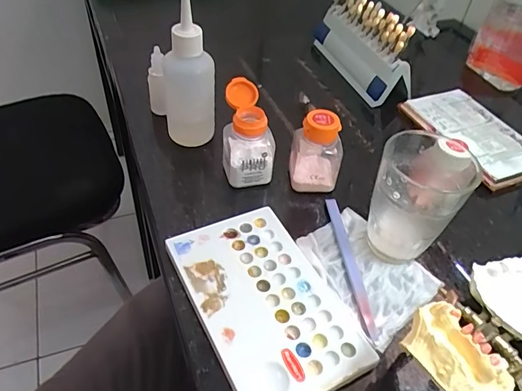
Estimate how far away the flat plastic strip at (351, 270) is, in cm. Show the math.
Opposite edges: (328, 199), (375, 340)
True span ≈ 12.1 cm
Apparent span = sqrt((375 - 328)^2 + (340 - 199)^2) = 149 px
Focal length ≈ 430 px
Distance = focal length * true span / apparent span = 430 * 12.1 / 149 = 34.9 cm
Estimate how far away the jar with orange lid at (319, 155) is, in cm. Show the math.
Opposite edges: (316, 108), (316, 192)
True span ≈ 7.6 cm
Apparent span = 192 - 108 = 84 px
Distance = focal length * true span / apparent span = 430 * 7.6 / 84 = 38.9 cm
